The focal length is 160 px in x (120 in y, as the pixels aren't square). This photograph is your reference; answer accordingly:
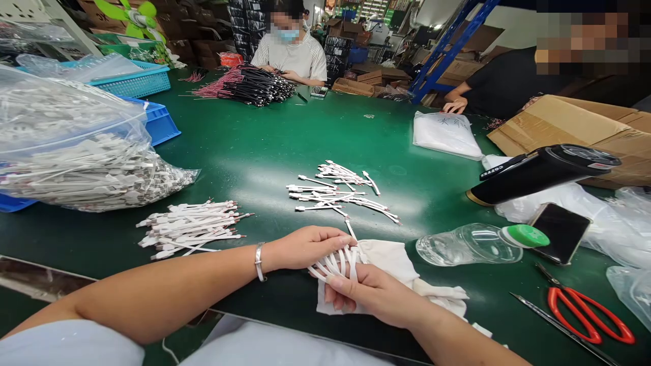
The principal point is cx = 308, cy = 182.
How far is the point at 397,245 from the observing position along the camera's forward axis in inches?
11.62

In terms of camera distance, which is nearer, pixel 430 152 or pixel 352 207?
pixel 352 207

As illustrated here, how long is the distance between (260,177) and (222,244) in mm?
194

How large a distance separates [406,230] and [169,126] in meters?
0.680

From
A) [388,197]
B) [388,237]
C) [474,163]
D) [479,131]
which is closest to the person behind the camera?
[388,237]

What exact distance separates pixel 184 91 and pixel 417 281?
1.109 meters

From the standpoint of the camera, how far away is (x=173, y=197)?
0.328m

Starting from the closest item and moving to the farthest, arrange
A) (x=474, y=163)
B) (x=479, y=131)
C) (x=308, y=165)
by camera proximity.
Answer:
(x=308, y=165) → (x=474, y=163) → (x=479, y=131)

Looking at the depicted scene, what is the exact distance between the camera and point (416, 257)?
306 mm

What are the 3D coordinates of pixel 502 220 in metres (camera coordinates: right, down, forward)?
(0.470, 0.124, 0.391)

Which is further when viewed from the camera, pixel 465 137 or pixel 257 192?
pixel 465 137

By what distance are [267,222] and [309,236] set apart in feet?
0.402

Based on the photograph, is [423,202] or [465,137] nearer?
[423,202]

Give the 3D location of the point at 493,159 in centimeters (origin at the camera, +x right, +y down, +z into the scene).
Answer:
(59.7, -10.1, 52.0)

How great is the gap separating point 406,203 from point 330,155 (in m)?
0.260

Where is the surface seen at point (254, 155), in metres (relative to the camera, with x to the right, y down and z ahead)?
(-0.153, -0.099, 0.443)

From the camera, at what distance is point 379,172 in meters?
0.451

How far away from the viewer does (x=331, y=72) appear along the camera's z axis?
2038mm

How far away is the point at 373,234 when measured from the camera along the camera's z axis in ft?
1.019

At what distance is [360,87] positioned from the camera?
1801 mm

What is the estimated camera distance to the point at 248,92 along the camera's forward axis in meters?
0.664

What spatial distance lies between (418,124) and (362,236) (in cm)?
68.8

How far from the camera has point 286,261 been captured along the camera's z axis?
194 millimetres
